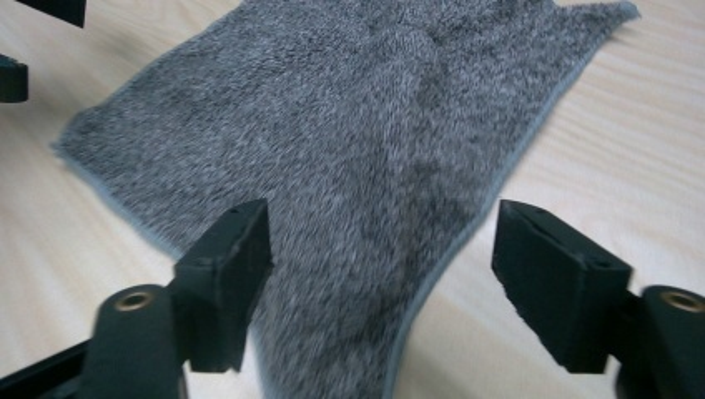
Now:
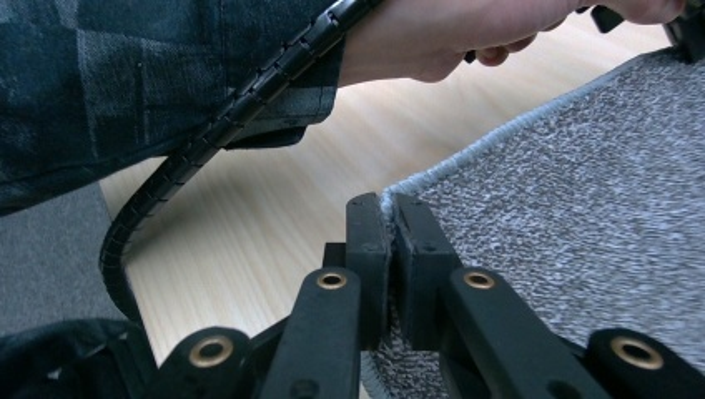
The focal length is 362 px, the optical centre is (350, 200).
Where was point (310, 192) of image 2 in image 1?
[18, 130]
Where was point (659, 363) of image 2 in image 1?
on the gripper
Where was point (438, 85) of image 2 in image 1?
[146, 11]
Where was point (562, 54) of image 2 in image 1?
out of view
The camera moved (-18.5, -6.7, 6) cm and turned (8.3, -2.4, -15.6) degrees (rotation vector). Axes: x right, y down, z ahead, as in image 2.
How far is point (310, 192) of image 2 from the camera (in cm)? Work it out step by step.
In image 1: (18, 130)
Lens distortion: small
Without the rotation = (18, 130) rotated by (-8.3, 2.4, 15.6) degrees = (77, 106)
Parallax in x = 77 − 310 = -233 px
Pixels from centre = 77 − 350 = -273 px
Depth = (focal length × move right − pixels from centre × move ahead) / parallax = (362 × (-18.5) − (-273) × 6) / (-233) = (-6697 − (-1638)) / (-233) = -5059 / (-233) = 21.7 cm
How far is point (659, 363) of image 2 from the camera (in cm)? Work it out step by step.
In image 1: it moves with the camera, so can't triangulate
Depth ≈ 5.3 cm
